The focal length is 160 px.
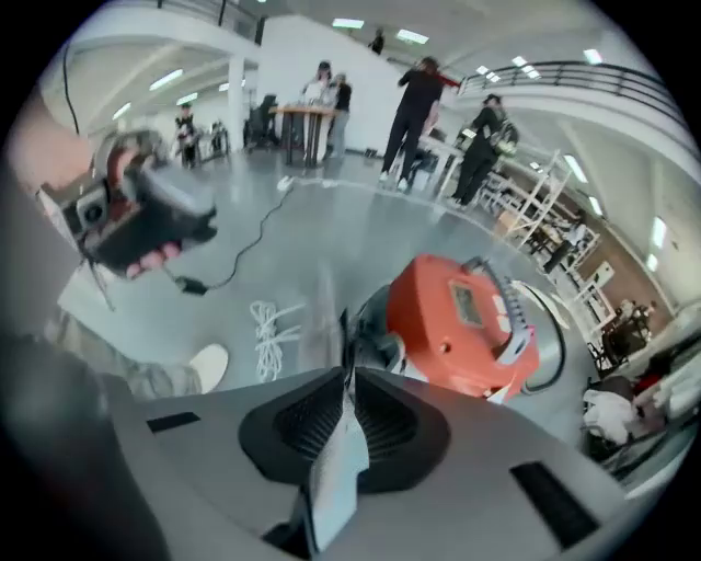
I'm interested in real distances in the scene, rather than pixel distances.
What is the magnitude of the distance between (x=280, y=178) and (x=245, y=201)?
24.66 inches

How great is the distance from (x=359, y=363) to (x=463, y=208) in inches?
110.84

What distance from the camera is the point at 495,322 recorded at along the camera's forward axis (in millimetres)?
153

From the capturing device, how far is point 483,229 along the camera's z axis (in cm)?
170.8

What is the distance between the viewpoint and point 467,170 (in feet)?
5.198

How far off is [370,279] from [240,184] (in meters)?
1.557

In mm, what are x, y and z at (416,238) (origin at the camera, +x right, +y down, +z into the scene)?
(485, -337, 1130)

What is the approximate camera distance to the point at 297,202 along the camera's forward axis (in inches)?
45.09

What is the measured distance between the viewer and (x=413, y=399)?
0.065 m

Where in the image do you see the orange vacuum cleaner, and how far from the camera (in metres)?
[461,319], 0.145 metres

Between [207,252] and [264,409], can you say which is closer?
[264,409]

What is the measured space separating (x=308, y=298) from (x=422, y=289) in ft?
1.742

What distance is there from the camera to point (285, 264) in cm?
72.0

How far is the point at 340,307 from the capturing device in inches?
25.04

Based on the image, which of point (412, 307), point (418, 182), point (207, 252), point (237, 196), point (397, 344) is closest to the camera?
point (397, 344)

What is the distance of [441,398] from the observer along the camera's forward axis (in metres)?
0.063

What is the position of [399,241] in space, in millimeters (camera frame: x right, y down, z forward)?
(322, -283, 1041)

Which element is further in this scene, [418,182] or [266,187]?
[418,182]
